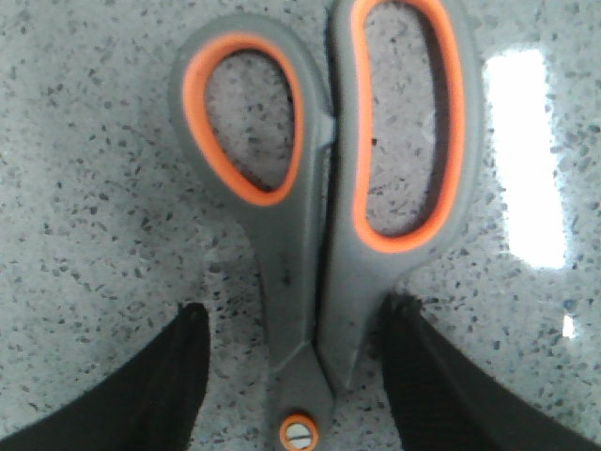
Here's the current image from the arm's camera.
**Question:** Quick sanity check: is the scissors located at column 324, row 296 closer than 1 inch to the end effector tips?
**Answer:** Yep

